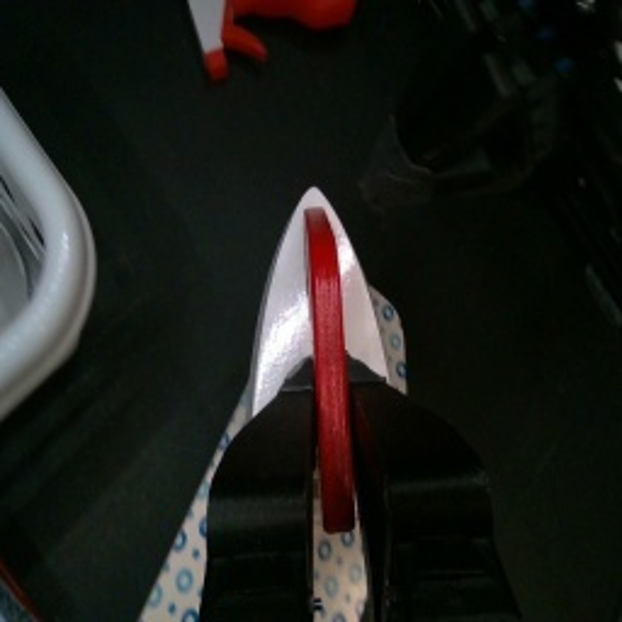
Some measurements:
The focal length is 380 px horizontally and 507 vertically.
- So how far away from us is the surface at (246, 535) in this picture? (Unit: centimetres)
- approx. 6.9 centimetres
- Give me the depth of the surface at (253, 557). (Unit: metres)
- approx. 0.070 metres
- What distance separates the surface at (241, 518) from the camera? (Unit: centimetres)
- approx. 7.0 centimetres
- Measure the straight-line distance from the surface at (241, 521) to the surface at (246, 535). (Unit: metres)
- approx. 0.002 metres
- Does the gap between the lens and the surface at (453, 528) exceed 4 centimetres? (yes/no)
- yes
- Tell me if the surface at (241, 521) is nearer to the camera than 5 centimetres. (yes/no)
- no
